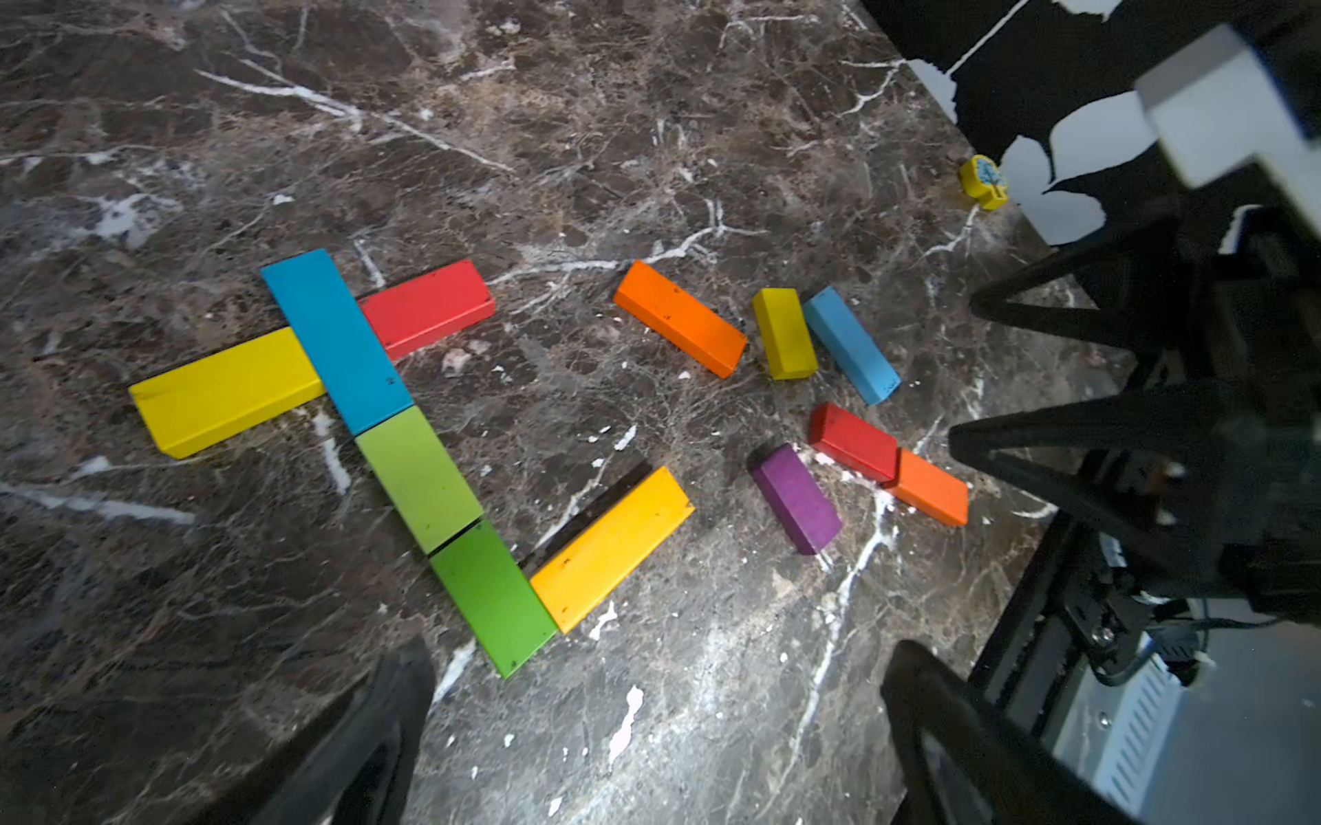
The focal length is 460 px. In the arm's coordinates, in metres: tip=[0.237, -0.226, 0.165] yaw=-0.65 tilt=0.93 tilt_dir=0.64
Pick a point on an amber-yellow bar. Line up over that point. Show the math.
Amber-yellow bar: at (611, 547)
Spot straight below the gripper: (547, 636)
Error right in the image ≈ 0.028 m
Error up in the image ≈ 0.038 m
Image right, in the arm's axes = (cos(yaw), sin(yaw)) = (cos(-0.65), sin(-0.65)) = (0.796, -0.605)
Image up, in the arm's axes = (-sin(yaw), cos(yaw)) = (0.605, 0.796)
Move = error right × image right + error up × image up = 0.028 × (0.796, -0.605) + 0.038 × (0.605, 0.796) = (0.045, 0.013) m
Goal = tip + move = (0.237, -0.226) + (0.045, 0.013) = (0.282, -0.213) m
Distance to move = √(0.045² + 0.013²) = 0.047 m
Lined up before moving (within 0.02 m)? 0.047 ≥ 0.02, so no
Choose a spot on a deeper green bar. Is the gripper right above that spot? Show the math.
Deeper green bar: at (492, 597)
Spot straight below the gripper: (547, 636)
Error right in the image ≈ -0.026 m
Error up in the image ≈ 0.016 m
Image right, in the arm's axes = (cos(yaw), sin(yaw)) = (cos(-0.65), sin(-0.65)) = (0.796, -0.605)
Image up, in the arm's axes = (-sin(yaw), cos(yaw)) = (0.605, 0.796)
Move = error right × image right + error up × image up = -0.026 × (0.796, -0.605) + 0.016 × (0.605, 0.796) = (-0.011, 0.028) m
Goal = tip + move = (0.237, -0.226) + (-0.011, 0.028) = (0.226, -0.198) m
Distance to move = √((-0.011)² + 0.028²) = 0.030 m
Lined up (within 0.02 m)? 0.030 ≥ 0.02, so no
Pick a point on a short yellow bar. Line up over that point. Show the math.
Short yellow bar: at (785, 334)
Spot straight below the gripper: (547, 636)
Error right in the image ≈ 0.148 m
Error up in the image ≈ 0.175 m
Image right, in the arm's axes = (cos(yaw), sin(yaw)) = (cos(-0.65), sin(-0.65)) = (0.796, -0.605)
Image up, in the arm's axes = (-sin(yaw), cos(yaw)) = (0.605, 0.796)
Move = error right × image right + error up × image up = 0.148 × (0.796, -0.605) + 0.175 × (0.605, 0.796) = (0.224, 0.050) m
Goal = tip + move = (0.237, -0.226) + (0.224, 0.050) = (0.461, -0.176) m
Distance to move = √(0.224² + 0.050²) = 0.230 m
Lined up before moving (within 0.02 m)? 0.230 ≥ 0.02, so no
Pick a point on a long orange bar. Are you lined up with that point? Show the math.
Long orange bar: at (680, 318)
Spot straight below the gripper: (547, 636)
Error right in the image ≈ 0.068 m
Error up in the image ≈ 0.171 m
Image right, in the arm's axes = (cos(yaw), sin(yaw)) = (cos(-0.65), sin(-0.65)) = (0.796, -0.605)
Image up, in the arm's axes = (-sin(yaw), cos(yaw)) = (0.605, 0.796)
Move = error right × image right + error up × image up = 0.068 × (0.796, -0.605) + 0.171 × (0.605, 0.796) = (0.158, 0.095) m
Goal = tip + move = (0.237, -0.226) + (0.158, 0.095) = (0.395, -0.131) m
Distance to move = √(0.158² + 0.095²) = 0.184 m
Lined up (within 0.02 m)? 0.184 ≥ 0.02, so no
